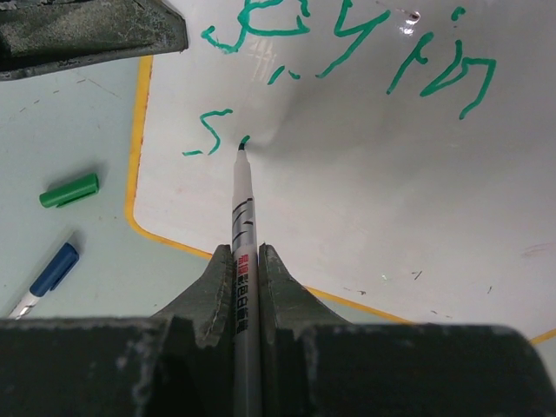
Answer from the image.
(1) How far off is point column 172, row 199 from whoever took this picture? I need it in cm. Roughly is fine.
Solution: 22
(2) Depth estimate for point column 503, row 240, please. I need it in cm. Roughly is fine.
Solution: 21
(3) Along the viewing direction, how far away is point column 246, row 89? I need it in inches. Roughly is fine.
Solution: 7
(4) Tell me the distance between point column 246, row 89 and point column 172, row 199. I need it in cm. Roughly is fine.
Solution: 9
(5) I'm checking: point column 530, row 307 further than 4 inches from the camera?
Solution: Yes.
